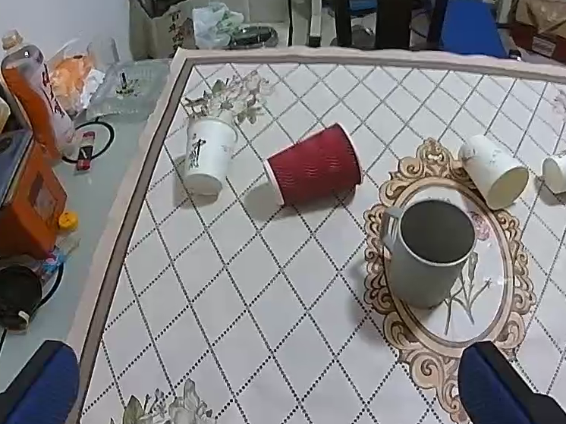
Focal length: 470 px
If the white paper cup at (209, 136) and the red ribbed paper cup at (314, 168) were packed into a tray keeping their left-to-right order from the photo, which end would the red ribbed paper cup at (314, 168) go in, right or left?
Answer:
right
If this photo were rotated 90 degrees clockwise, would the white paper cup at (209, 136) end up below or above the red ribbed paper cup at (314, 168)?
Answer:
above
